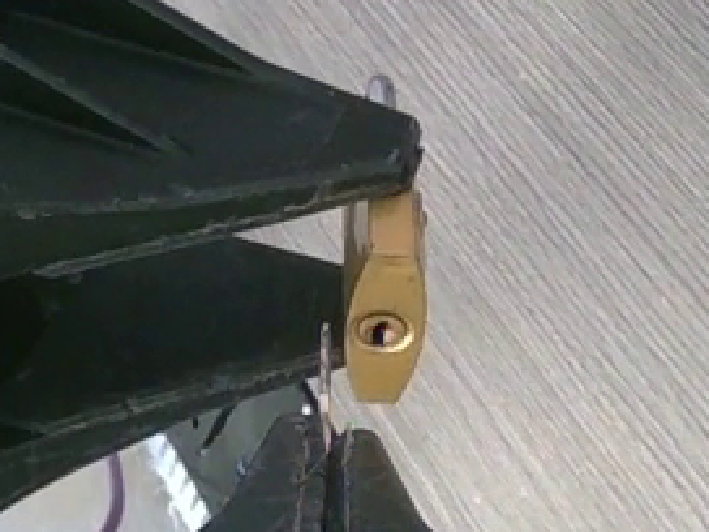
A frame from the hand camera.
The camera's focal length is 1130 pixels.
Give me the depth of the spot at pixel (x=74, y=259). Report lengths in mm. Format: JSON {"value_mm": 162}
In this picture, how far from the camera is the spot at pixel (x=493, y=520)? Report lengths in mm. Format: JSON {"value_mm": 378}
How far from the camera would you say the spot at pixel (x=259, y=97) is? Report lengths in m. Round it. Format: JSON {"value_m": 0.18}
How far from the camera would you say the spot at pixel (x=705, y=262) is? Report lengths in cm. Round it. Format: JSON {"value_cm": 30}
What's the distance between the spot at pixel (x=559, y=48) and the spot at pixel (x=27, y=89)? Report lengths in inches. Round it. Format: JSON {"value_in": 8}
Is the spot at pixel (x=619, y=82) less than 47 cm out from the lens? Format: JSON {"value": true}
